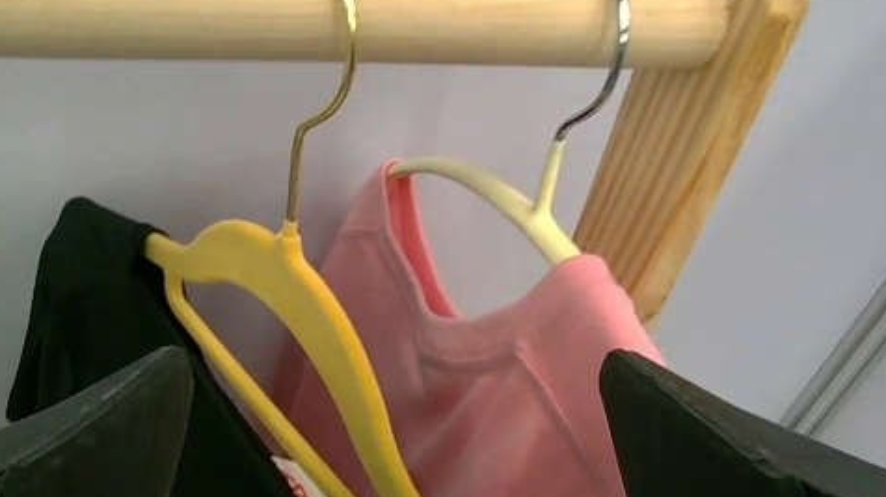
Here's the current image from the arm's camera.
<question>Which image direction, right or left, takes a centred tool toward the black t-shirt located at (82,280)?
(a) left
(b) right</question>
<answer>a</answer>
<question>If you stood in front of the camera looking at it, would the black t-shirt located at (82,280) be on your left?
(a) no
(b) yes</question>
<answer>a</answer>
